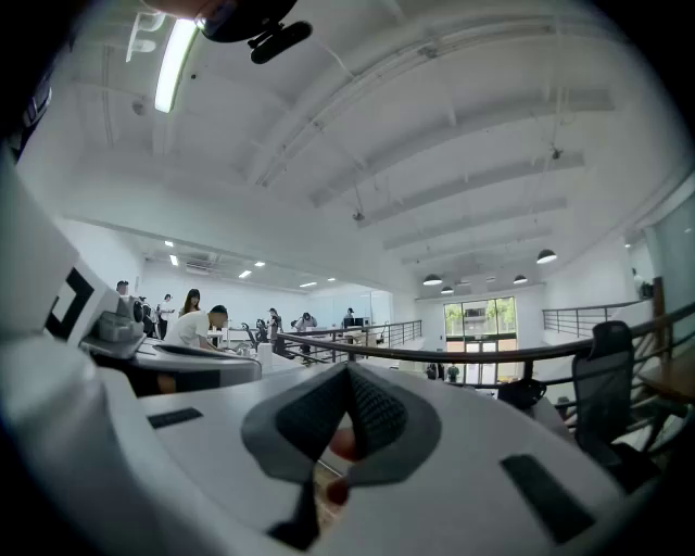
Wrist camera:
the spot at column 262, row 329 range from camera = 265 centimetres
the spot at column 355, row 156 range from camera = 219 centimetres
the spot at column 341, row 181 range from camera = 269 centimetres
the spot at column 375, row 249 range from camera = 496 centimetres
the spot at column 330, row 256 range from camera = 350 centimetres
the spot at column 238, row 204 range from camera = 211 centimetres
